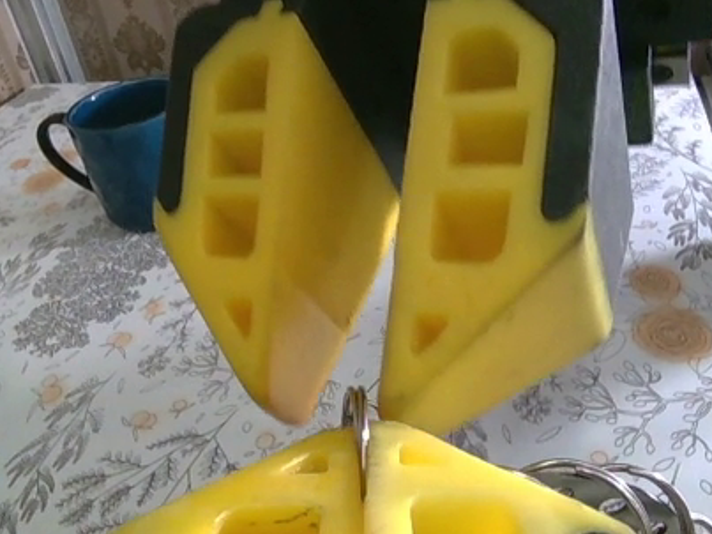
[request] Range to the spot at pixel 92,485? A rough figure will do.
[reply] around 32 cm
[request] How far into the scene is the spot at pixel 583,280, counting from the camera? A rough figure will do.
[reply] around 9 cm
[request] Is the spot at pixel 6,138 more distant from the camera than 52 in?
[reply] no
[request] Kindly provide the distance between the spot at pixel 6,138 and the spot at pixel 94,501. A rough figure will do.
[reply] around 48 cm
